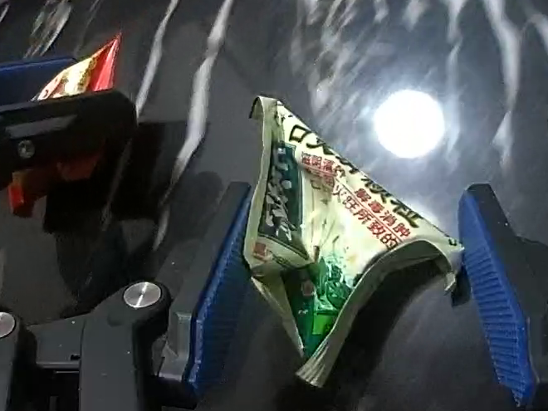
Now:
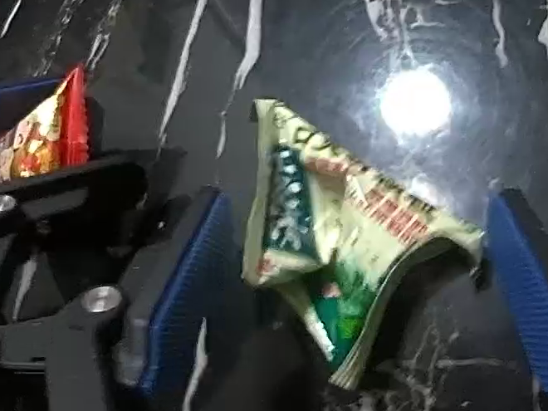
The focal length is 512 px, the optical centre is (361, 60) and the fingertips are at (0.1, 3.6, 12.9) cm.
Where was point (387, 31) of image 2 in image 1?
[332, 114]
